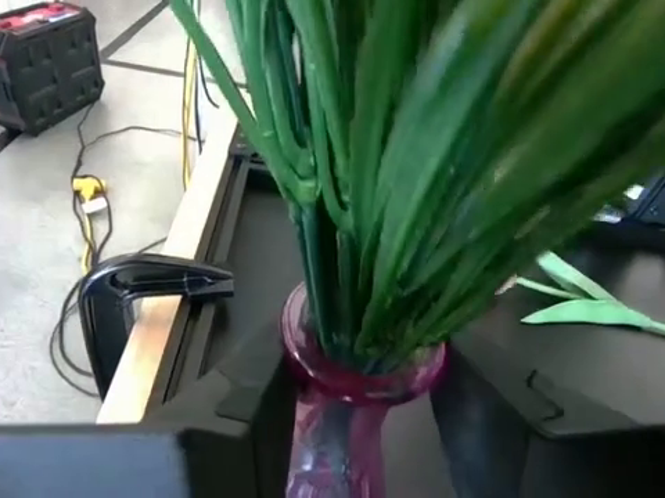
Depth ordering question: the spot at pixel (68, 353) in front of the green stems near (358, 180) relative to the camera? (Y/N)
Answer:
N
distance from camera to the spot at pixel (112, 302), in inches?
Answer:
9.4
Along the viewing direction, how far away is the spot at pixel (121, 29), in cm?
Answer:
275.5
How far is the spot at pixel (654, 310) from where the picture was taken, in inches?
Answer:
13.4
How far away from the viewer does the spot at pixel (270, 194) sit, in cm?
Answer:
35.6
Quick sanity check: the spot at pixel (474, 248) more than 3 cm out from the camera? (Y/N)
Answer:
Y
